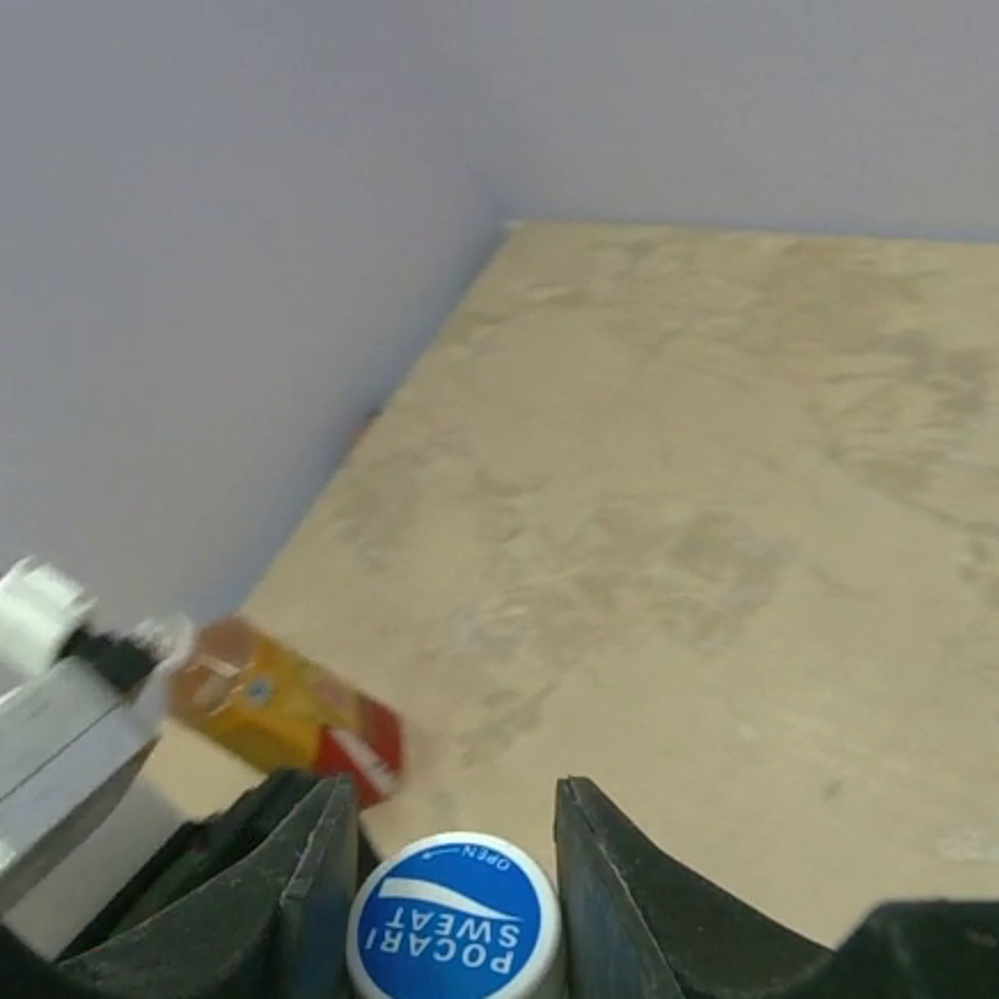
If this photo were rotated a full 360 degrees, would the amber bottle located at 287,711 end up to the left or right of the blue cap located at 454,929?
a: left b: right
a
From the camera, which is not to the right of the other, the blue cap located at 454,929 or the amber bottle located at 287,711?
a: the amber bottle b: the blue cap
a
If this scene were split into depth-ordered layers for compositing, would the layer for the blue cap located at 454,929 sit below the layer for the amber bottle located at 287,711?
a: no b: yes
a
